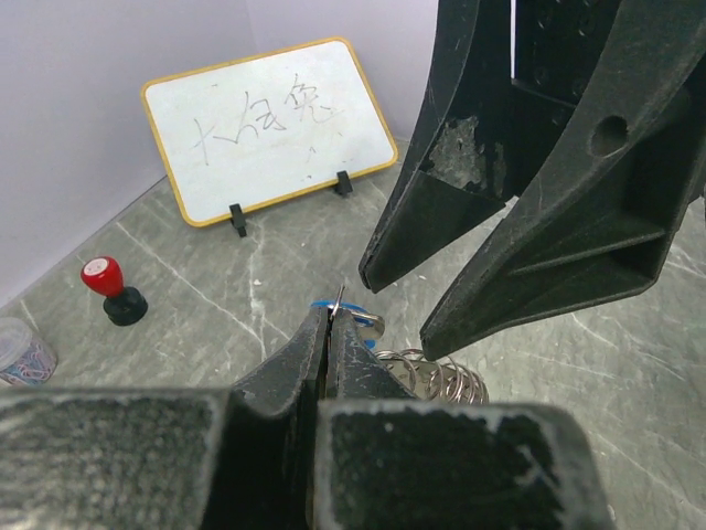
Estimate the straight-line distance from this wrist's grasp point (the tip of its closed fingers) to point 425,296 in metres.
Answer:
0.326

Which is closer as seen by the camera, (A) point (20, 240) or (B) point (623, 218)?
(B) point (623, 218)

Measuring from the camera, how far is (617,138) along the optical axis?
0.101m

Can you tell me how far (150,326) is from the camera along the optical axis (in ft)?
1.536

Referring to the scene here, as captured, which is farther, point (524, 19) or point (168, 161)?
point (168, 161)

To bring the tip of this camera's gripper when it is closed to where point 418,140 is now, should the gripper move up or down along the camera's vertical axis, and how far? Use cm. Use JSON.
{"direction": "up", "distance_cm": 6.3}

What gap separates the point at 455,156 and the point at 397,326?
30.7cm

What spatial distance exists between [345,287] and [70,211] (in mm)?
394

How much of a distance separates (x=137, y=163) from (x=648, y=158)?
26.54 inches

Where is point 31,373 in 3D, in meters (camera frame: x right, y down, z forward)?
(-0.311, 0.103, 0.415)

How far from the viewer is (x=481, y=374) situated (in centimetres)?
39.7

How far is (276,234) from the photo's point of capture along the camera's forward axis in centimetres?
55.4

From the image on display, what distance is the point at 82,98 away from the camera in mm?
542

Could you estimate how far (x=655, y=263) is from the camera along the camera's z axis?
0.134 meters

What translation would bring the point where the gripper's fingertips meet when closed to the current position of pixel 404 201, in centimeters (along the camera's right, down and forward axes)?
(1.7, -4.2, 0.4)

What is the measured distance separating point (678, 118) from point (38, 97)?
61.4 cm

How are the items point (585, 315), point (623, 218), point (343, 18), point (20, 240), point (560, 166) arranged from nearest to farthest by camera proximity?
point (560, 166), point (623, 218), point (585, 315), point (20, 240), point (343, 18)

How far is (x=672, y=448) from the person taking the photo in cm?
34.1

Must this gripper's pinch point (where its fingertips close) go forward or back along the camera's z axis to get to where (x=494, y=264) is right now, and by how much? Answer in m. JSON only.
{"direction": "back", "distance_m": 0.026}

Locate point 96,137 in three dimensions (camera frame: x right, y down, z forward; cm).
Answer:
(-34.4, -17.5, 57.6)

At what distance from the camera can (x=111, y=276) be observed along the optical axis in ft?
1.415

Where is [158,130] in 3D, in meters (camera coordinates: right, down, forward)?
(-0.249, -0.176, 0.552)

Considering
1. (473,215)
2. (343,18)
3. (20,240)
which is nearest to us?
(473,215)

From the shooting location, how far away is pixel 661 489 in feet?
1.054

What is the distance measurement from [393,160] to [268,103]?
0.187 m

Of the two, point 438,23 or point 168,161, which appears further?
point 168,161

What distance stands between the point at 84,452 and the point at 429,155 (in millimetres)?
135
